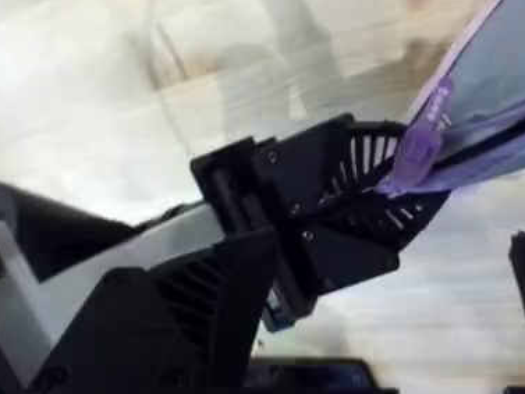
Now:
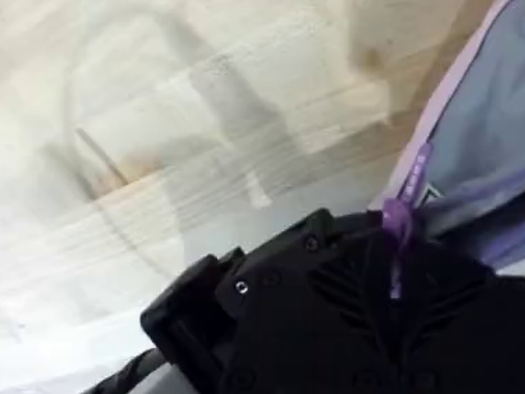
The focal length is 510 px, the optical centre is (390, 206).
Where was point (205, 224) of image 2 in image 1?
[247, 127]
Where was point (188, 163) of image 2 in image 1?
[243, 69]
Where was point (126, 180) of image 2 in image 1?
[188, 76]
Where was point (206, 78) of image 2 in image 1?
out of view
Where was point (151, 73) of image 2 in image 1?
out of view
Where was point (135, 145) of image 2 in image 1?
[202, 46]
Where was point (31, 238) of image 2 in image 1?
[97, 117]
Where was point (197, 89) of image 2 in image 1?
[263, 3]
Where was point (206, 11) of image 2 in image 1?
out of view
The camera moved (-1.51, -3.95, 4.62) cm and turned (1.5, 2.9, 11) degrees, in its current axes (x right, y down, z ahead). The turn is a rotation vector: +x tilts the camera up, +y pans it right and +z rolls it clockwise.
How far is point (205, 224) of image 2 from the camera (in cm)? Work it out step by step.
Same point in image 1: (247, 127)
Lens distortion: small
Corrected for the turn = (247, 127) rotated by (-1.5, -2.9, -11) degrees = (208, 171)
Parallax in y = 171 - 224 = -53 px
Pixels from centre = 171 - 206 = -35 px
Depth = (focal length * move down - pixels from centre * move ahead) / parallax = (510 * (-3.95) - (-35) * 4.62) / (-53) = (-2014.5 - (-161.7)) / (-53) = -1852.8 / (-53) = 35.0 cm
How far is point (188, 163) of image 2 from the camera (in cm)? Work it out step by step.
Same point in image 1: (243, 69)
Lens distortion: small
Corrected for the turn = (243, 69) rotated by (-1.5, -2.9, -11) degrees = (193, 114)
Parallax in y = 114 - 163 = -49 px
Pixels from centre = 114 - 206 = -92 px
Depth = (focal length * move down - pixels from centre * move ahead) / parallax = (510 * (-3.95) - (-92) * 4.62) / (-49) = (-2014.5 - (-425.04)) / (-49) = -1589.46 / (-49) = 32.4 cm
